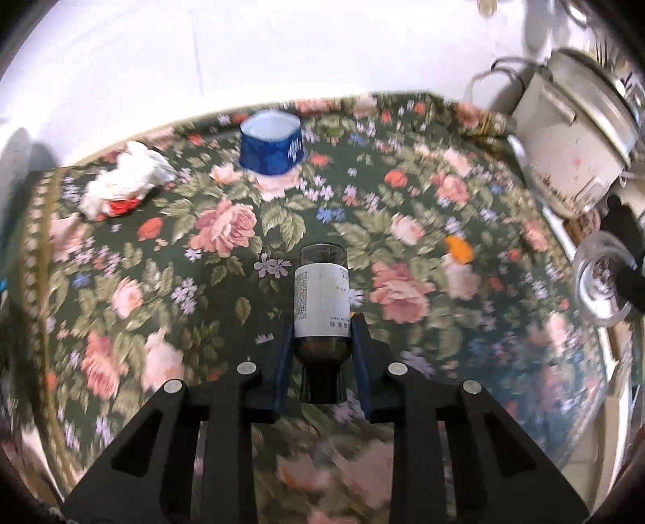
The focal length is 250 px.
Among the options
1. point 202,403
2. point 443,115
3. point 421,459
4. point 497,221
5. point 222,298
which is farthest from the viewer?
point 443,115

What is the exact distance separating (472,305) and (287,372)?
0.18 m

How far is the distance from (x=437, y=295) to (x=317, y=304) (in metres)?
0.12

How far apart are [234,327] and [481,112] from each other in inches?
16.30

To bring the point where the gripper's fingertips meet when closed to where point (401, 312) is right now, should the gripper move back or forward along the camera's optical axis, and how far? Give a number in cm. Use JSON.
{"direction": "forward", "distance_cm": 4.5}

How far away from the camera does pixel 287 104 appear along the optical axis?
0.23 m

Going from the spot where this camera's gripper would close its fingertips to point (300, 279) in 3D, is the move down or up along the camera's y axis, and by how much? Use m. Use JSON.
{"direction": "up", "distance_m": 0.025}

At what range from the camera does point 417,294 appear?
0.18 meters

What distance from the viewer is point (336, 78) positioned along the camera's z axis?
22.5 centimetres

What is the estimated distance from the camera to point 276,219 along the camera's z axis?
0.20 meters

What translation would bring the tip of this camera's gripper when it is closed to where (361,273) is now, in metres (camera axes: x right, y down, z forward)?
(0.030, -0.024, 0.056)

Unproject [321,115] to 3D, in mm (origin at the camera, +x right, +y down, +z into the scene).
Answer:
(-1, -170, 257)

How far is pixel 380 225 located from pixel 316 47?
19.9cm

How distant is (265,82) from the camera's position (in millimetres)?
207

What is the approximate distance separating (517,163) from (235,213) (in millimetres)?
425

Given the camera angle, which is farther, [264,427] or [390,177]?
[390,177]

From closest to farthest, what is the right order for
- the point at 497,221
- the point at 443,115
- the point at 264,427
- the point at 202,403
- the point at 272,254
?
the point at 202,403 → the point at 264,427 → the point at 272,254 → the point at 497,221 → the point at 443,115

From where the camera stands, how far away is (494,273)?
20.5 cm

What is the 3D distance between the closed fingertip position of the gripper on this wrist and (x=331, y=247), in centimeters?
4.1

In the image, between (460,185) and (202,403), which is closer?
(202,403)

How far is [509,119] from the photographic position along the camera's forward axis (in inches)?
9.92

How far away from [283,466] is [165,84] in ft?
1.10

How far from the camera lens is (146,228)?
0.592 ft

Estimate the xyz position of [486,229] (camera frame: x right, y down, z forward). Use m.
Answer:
(0.182, -0.033, 0.231)

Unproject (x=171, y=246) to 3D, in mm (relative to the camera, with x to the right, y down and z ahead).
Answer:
(-123, -10, 176)

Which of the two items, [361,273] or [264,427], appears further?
[361,273]

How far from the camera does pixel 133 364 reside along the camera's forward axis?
129 mm
